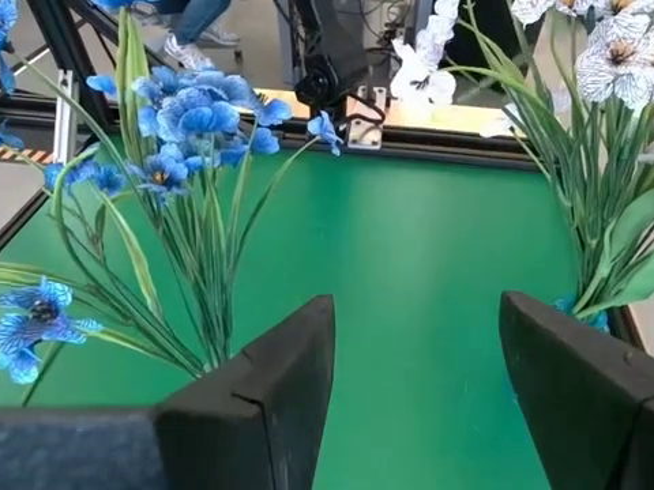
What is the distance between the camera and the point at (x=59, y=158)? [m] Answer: 0.668 m
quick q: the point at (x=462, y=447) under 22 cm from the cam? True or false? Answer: False
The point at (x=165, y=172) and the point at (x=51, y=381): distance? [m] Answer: 0.316 m
